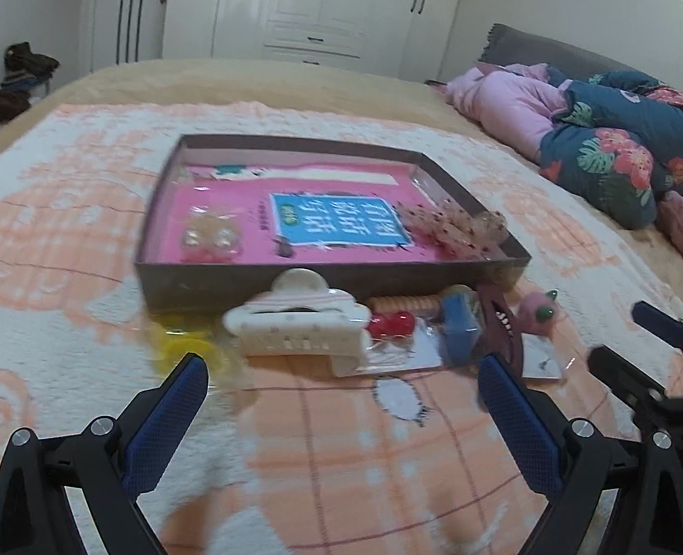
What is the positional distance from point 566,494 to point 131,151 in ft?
1.553

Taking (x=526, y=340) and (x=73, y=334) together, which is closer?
(x=73, y=334)

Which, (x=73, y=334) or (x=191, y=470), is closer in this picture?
(x=191, y=470)

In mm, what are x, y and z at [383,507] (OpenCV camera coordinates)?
(19, 105, 125)

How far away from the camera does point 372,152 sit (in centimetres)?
39.6

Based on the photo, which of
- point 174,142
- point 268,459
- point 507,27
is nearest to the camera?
point 268,459

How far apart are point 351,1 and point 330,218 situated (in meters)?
2.690

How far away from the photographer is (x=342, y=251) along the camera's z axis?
267 millimetres

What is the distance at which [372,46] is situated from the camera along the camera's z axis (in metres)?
2.274

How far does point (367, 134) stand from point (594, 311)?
1.390 feet

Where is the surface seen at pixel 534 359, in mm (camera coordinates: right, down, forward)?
(138, 60, 206)

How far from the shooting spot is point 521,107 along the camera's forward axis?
769 mm

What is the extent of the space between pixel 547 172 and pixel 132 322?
0.855 meters

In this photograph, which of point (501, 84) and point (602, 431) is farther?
point (501, 84)

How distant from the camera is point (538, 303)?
0.227 meters

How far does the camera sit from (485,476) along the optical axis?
14.1cm

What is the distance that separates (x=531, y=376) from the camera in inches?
7.70

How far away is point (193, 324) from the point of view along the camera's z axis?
0.180 m

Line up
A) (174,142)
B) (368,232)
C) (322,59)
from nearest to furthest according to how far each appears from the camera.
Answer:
(368,232) → (174,142) → (322,59)

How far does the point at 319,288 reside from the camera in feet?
0.604

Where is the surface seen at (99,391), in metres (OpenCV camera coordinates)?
(-0.125, 0.060, 0.132)

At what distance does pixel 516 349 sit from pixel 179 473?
0.670 ft

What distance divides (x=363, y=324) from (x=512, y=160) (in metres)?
0.717
